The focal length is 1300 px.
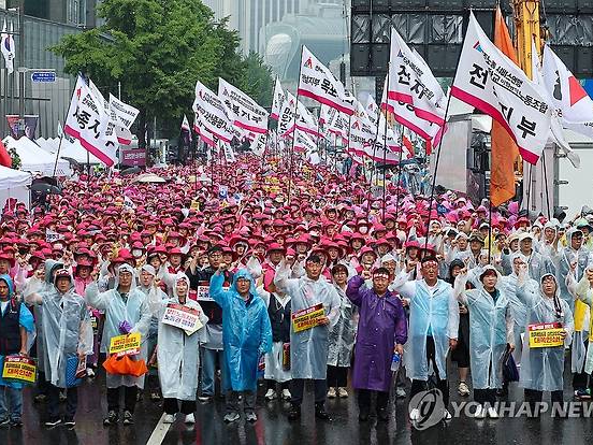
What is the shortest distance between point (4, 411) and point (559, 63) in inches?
567

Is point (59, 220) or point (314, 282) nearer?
point (314, 282)

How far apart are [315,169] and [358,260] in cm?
3975

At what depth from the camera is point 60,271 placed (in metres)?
11.2

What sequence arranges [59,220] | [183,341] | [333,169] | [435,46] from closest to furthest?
[183,341], [59,220], [435,46], [333,169]

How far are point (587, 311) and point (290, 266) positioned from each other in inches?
119

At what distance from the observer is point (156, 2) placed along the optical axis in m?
63.0

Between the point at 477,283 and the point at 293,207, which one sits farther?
the point at 293,207

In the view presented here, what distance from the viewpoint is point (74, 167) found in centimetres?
4572

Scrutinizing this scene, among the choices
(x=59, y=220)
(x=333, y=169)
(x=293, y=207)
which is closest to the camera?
(x=59, y=220)

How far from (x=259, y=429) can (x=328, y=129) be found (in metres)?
36.9

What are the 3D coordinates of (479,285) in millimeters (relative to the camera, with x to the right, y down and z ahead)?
(1647, 565, 11701)

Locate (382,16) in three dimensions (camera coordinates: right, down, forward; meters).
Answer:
(2.09, -4.96, 31.35)

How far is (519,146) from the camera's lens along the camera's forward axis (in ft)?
46.4

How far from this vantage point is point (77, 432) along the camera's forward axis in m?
10.9

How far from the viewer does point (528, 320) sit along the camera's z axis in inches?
460

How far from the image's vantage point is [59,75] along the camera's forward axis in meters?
77.7

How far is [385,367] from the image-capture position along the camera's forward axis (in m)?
11.0

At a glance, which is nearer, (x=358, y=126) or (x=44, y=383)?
(x=44, y=383)

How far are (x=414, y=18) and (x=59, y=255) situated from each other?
775 inches

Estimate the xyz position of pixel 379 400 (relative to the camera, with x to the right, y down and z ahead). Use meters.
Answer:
(0.73, 1.56, 11.40)

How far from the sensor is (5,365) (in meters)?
10.8

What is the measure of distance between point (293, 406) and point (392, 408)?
39.4 inches
